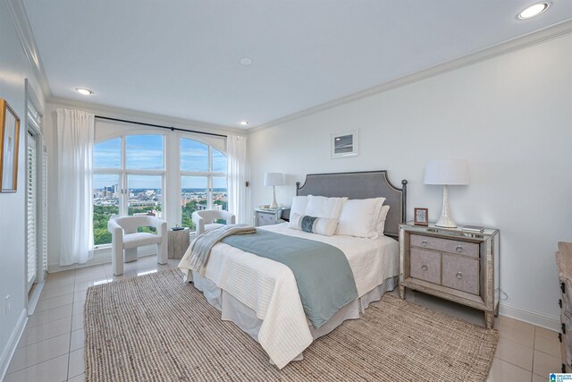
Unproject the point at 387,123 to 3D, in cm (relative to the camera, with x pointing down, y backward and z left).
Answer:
(-91, -339, -137)

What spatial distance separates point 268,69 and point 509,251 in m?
3.16

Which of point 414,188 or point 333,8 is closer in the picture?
point 333,8

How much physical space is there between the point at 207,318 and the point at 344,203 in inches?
85.1

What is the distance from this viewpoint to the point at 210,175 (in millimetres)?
5539

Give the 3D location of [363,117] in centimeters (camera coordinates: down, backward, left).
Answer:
(-107, -365, -113)

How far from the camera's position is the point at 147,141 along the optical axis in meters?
4.80

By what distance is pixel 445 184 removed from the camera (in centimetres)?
260

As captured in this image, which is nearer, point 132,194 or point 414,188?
point 414,188

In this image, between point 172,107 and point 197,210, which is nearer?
point 172,107

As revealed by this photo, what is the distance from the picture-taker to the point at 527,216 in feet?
7.75

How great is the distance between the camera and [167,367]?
1.80m

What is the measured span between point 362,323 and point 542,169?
85.3 inches

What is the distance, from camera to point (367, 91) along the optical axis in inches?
139

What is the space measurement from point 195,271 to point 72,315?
120cm

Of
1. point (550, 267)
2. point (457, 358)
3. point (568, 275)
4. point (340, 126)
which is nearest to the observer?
point (568, 275)

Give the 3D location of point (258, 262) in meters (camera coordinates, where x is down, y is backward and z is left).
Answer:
(0.62, -2.18, 0.24)

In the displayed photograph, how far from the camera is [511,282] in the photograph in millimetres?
2465

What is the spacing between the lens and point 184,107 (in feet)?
14.1

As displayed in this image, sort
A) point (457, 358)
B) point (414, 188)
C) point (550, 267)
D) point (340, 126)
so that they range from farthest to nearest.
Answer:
point (340, 126)
point (414, 188)
point (550, 267)
point (457, 358)

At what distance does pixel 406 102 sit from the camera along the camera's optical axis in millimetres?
3186

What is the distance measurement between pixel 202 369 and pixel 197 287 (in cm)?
141

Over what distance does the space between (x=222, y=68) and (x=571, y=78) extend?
3294 millimetres
